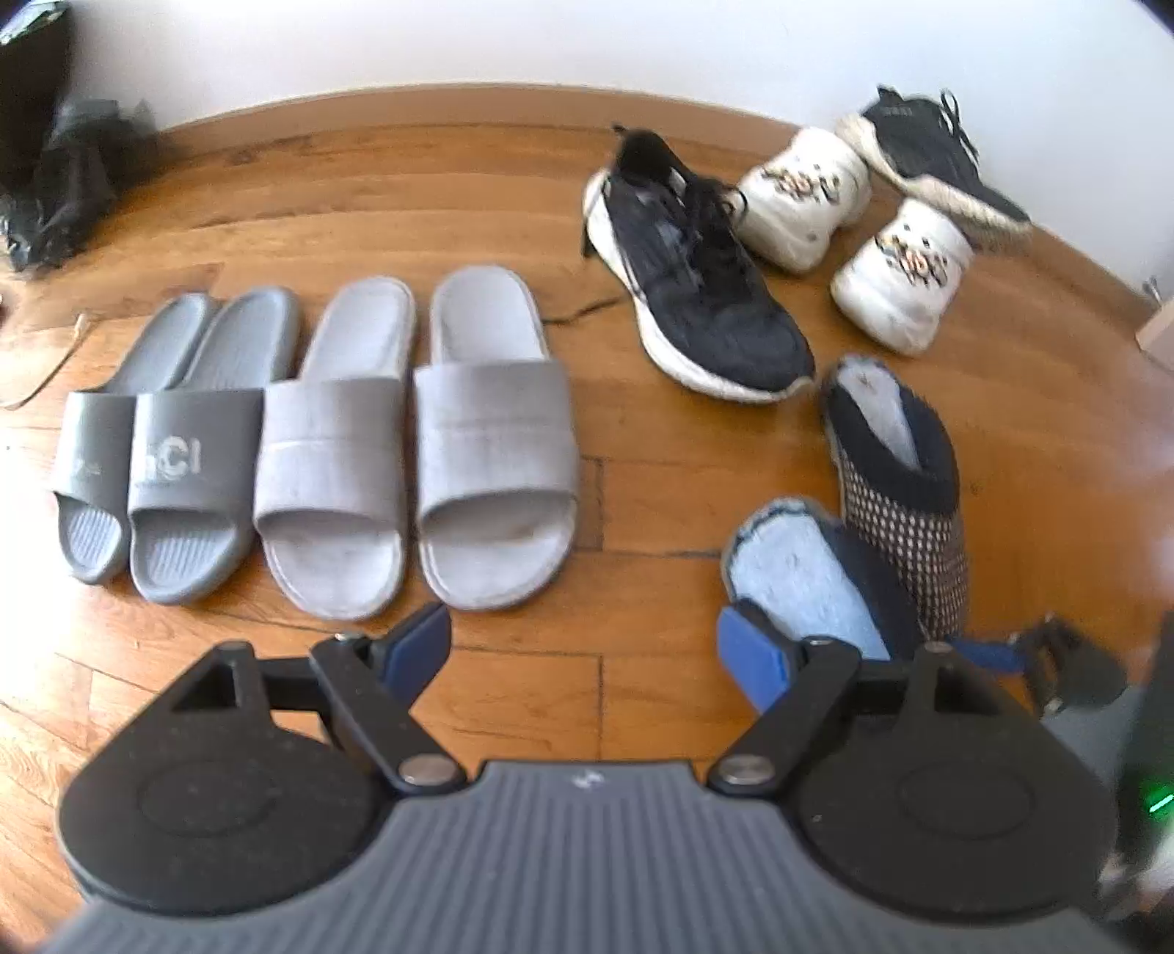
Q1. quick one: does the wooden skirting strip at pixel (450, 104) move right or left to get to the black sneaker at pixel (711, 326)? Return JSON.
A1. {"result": "right"}

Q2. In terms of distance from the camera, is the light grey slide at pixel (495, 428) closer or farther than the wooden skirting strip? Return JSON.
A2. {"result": "closer"}

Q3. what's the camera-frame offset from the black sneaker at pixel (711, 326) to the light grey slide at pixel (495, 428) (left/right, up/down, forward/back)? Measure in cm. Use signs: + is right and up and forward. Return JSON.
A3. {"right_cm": -13.2, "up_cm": -7.3, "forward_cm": -4.5}

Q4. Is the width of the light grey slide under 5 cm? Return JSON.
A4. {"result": false}

